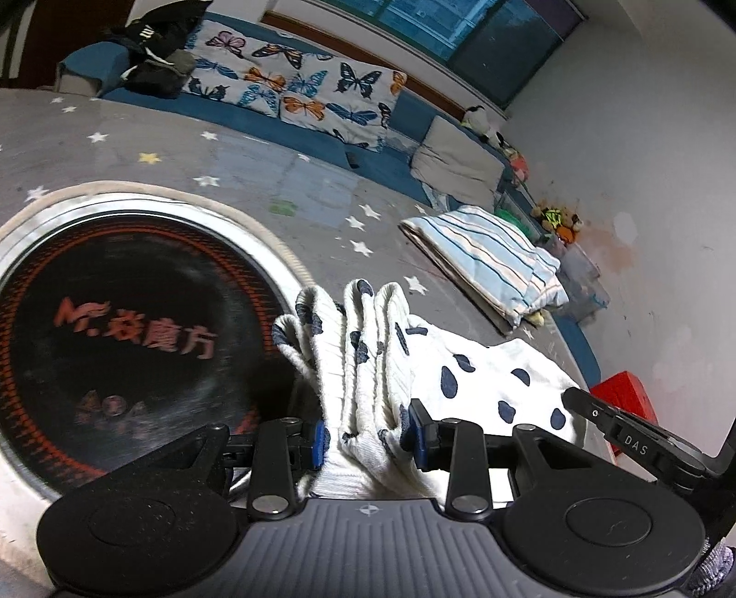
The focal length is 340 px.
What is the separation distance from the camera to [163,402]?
0.17 m

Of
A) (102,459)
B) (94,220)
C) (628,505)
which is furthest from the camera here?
(94,220)

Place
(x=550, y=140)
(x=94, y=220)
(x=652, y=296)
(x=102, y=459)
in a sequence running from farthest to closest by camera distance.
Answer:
(x=550, y=140)
(x=652, y=296)
(x=94, y=220)
(x=102, y=459)

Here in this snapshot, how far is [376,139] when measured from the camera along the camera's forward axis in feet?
5.50

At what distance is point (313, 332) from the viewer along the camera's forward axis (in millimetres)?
153

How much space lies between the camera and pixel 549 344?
50.3 centimetres

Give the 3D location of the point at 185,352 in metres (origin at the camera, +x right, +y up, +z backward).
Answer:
(-0.118, -0.018, -0.195)

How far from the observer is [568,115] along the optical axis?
1.93 meters

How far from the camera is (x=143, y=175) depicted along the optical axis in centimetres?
25.7

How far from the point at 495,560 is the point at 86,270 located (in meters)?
0.27

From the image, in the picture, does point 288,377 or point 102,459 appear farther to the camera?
point 288,377

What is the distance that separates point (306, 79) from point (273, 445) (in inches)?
71.33

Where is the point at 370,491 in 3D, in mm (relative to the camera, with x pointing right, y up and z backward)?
(0, -68, -128)

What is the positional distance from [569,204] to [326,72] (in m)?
1.70

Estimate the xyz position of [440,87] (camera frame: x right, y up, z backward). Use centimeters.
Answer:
(52.7, 180.2, -212.8)

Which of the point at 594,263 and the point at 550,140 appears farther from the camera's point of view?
the point at 550,140

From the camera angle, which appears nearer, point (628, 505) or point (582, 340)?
point (628, 505)

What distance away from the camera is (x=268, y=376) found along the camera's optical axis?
21.9cm

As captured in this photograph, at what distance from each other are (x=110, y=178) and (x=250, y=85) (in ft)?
4.69

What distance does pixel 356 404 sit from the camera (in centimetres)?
14.2

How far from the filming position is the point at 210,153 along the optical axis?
0.33 meters

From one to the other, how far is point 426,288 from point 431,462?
0.30 metres

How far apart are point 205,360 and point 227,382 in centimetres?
2.0
